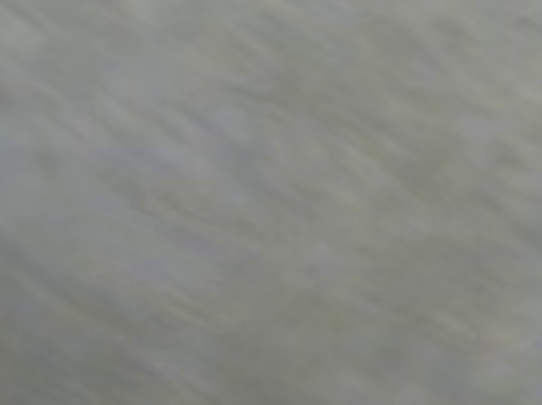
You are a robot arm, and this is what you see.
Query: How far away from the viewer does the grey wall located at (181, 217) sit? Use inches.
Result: Approximately 28.2 inches
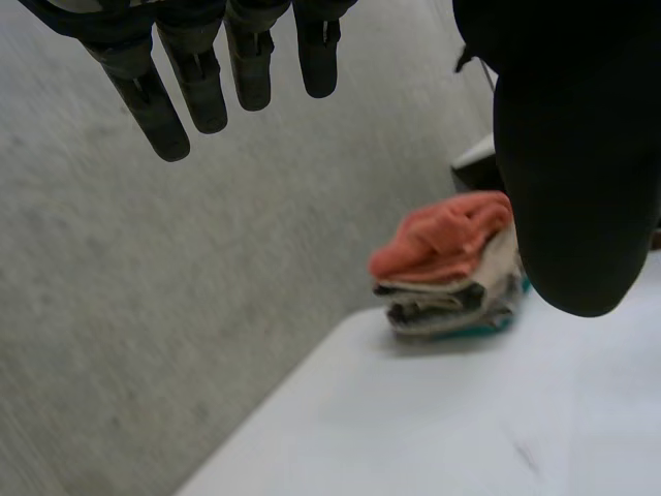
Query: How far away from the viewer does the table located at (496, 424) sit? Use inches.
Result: Approximately 17.5 inches
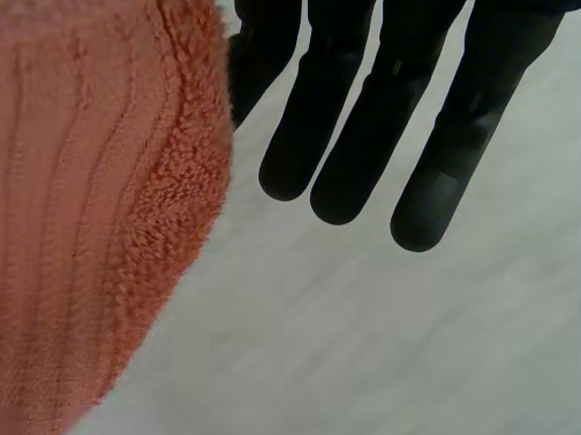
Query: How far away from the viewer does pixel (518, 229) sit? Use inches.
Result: Approximately 22.1 inches
